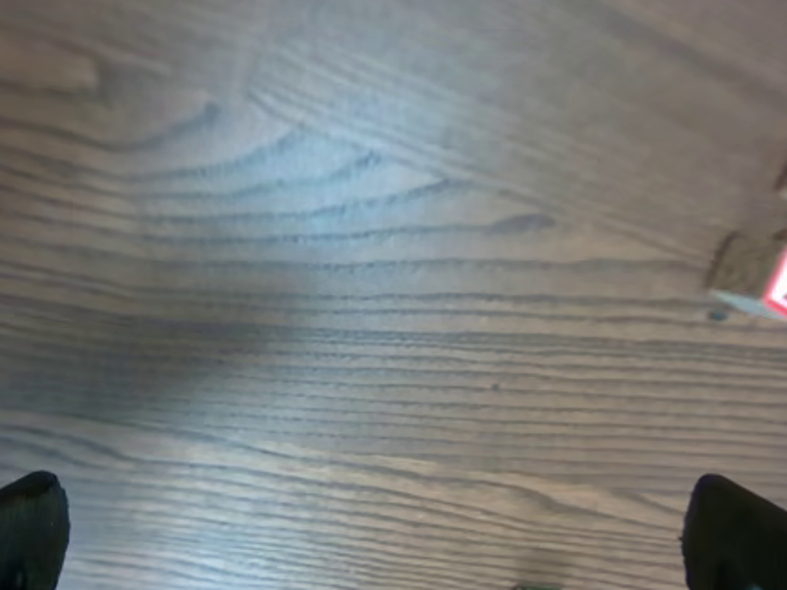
Input: Forward distance along the gripper's pointing direction, fingertips to the red-faced cube at (767, 279)? A rough figure will do. Answer in a sentence.
Output: The gripper's remaining advance to be level with the red-faced cube at (767, 279) is 17 centimeters.
Input: Is the red-faced cube at (767, 279) on the gripper's right or left side? Answer in a sentence.
Output: To center on the red-faced cube at (767, 279), the arm must translate right.
